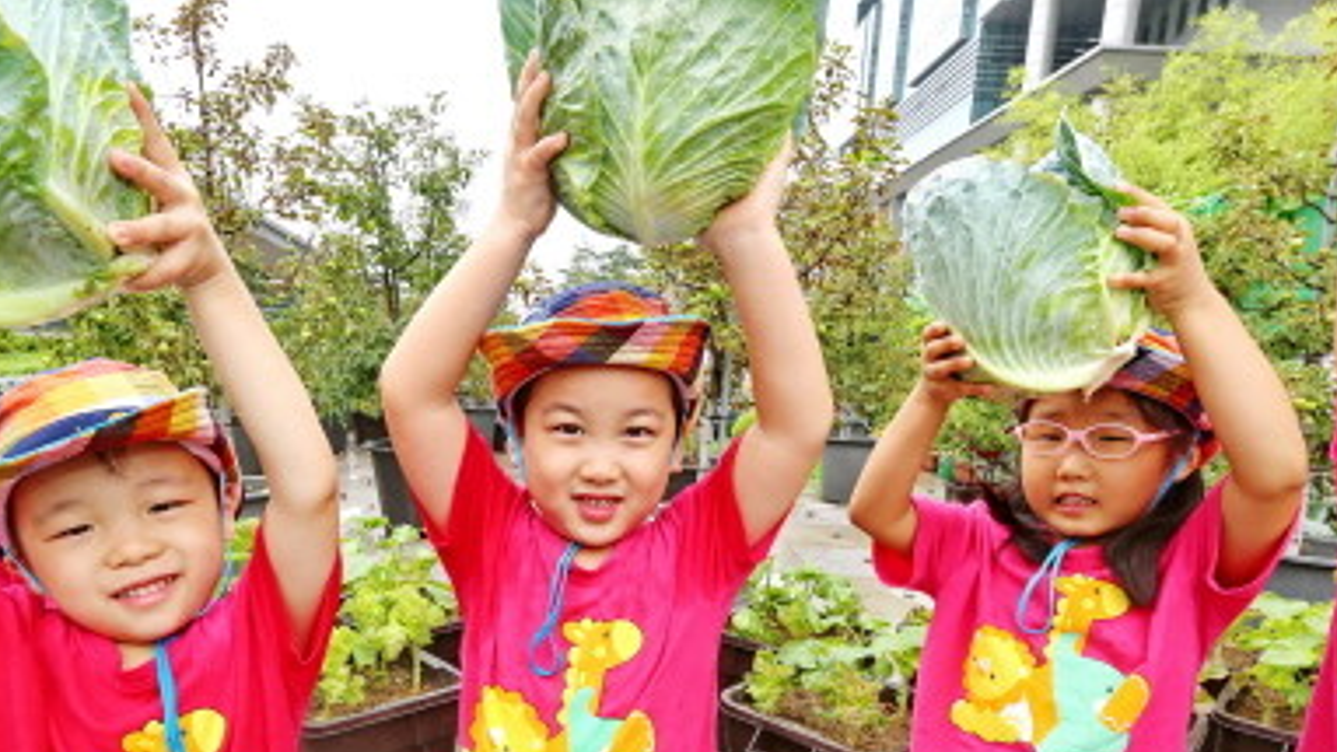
What depth would a depth sensor at the camera report for the spot at (1104, 606)? A rough figure will do. Answer in a sentence.
It's about 113cm away.

Please report the distance between the lens and the girl with glasses. A rough figure will do. Answer in a sentence.
I'd estimate 113cm.

What's the camera depth reading for the child in pink t-shirt at (593, 652)? A rough figure will do. Tell me briefly.
Estimated at 109cm.

Which is nearer to us in this shot, the green cabbage at (1030, 264) or the spot at (677, 110)? Answer in a sentence.
The spot at (677, 110) sits closer.

Find the real distance, not the image one, between the girl with glasses at (1069, 701) and the green cabbage at (1030, 264). A rough figure will do. Tell me briefly.
Around 42cm, point to point.

How far from the camera would you say the spot at (1254, 459) is? A rough figure will do. Tell me briefly.
Roughly 102cm.

